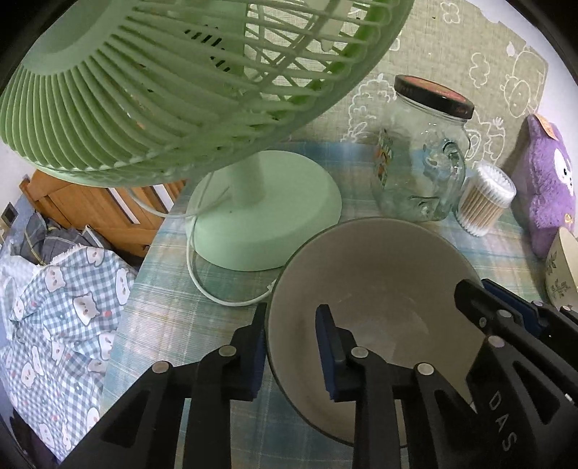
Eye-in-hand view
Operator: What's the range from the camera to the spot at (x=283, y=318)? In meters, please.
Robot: 0.106 m
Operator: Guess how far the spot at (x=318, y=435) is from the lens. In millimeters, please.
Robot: 114 mm
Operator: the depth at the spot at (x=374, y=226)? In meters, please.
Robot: 0.127 m
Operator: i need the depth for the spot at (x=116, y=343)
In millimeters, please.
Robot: 152 mm
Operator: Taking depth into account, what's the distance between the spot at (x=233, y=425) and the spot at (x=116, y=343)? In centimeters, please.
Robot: 13.8 cm
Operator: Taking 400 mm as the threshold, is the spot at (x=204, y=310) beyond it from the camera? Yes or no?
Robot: no
